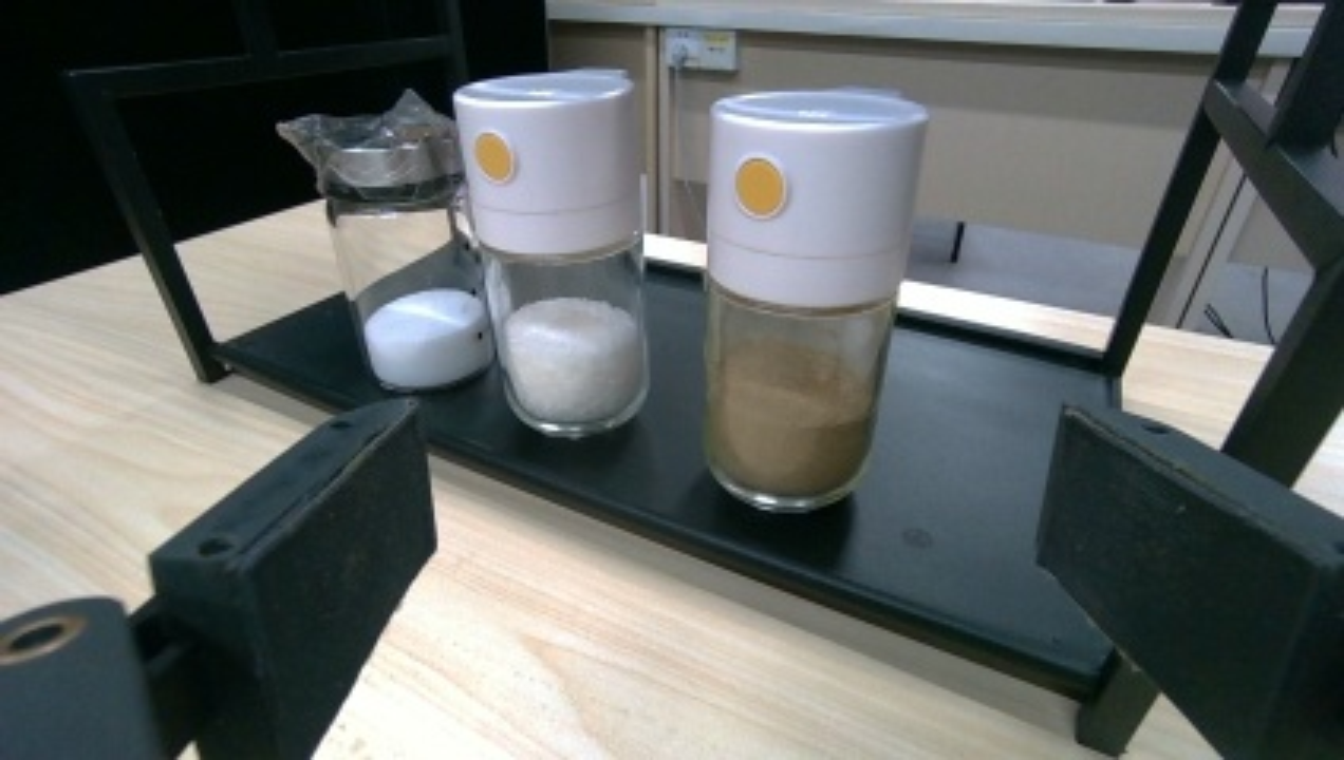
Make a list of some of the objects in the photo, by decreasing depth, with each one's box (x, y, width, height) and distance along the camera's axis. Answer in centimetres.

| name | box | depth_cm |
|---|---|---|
| white power socket | [666, 28, 73, 45] | 156.5 |
| glass jar | [323, 174, 171, 216] | 27.9 |
| glass spice shaker | [276, 92, 218, 298] | 25.9 |
| glass jar | [485, 234, 162, 203] | 24.9 |
| black metal rack | [70, 3, 1274, 751] | 22.7 |
| glass spice shaker | [453, 73, 197, 364] | 21.4 |
| glass jar | [704, 279, 190, 231] | 20.7 |
| glass spice shaker | [704, 89, 225, 424] | 17.5 |

